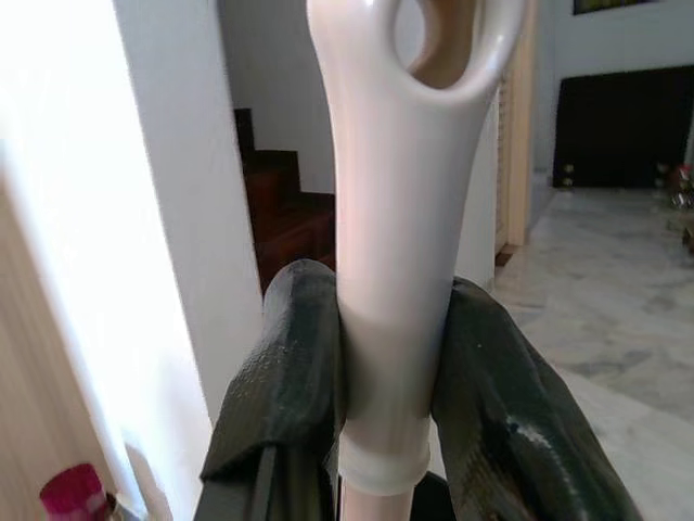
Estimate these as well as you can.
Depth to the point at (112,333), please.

Looks like 75 centimeters.

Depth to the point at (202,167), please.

Looks like 58 centimeters.

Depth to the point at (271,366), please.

Looks like 6 centimeters.

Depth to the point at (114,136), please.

Looks like 52 centimeters.

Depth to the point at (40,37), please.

Looks like 53 centimeters.

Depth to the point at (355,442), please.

Looks like 9 centimeters.

